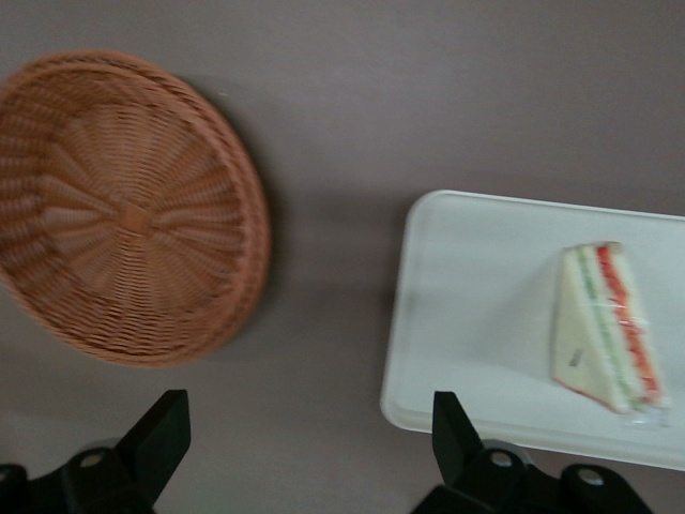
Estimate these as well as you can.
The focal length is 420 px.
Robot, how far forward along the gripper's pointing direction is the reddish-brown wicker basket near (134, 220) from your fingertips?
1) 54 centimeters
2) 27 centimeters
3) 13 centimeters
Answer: 2)
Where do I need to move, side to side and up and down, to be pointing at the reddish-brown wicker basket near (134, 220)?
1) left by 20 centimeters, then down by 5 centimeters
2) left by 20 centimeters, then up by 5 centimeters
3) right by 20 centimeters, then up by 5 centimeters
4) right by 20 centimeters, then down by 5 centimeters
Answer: 2)
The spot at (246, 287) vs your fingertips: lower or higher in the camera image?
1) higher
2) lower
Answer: 1)
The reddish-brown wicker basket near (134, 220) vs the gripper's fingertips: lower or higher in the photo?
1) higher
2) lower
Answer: 1)
